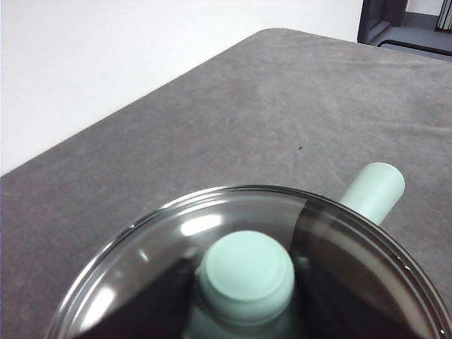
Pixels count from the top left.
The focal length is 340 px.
left/right shift for the handle (cm; count right as positive): 8.3
gap fingertips the green knob (cm): 1.9
the handle forward separation from the fingertips along the gripper's pointing direction (cm): 10.0
